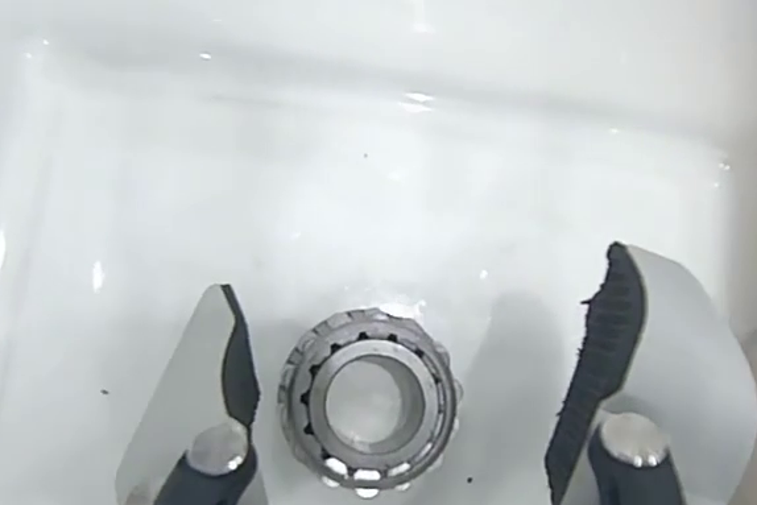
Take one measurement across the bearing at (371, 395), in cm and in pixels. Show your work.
Physical span ~ 3.6 cm
Edges: (315, 472), (421, 327)
Span in pixels = sqrt((421 - 315)**2 + (472 - 327)**2) = 180 px
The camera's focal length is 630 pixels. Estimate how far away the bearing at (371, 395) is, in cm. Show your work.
Distance = focal length * physical span / span in pixels = 630 * 3.6 / 180 = 12.6 cm
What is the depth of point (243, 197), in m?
0.138
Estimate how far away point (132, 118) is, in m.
0.137
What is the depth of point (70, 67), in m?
0.136
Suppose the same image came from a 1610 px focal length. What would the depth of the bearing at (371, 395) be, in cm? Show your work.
Distance = focal length * physical span / span in pixels = 1610 * 3.6 / 180 = 32.2 cm
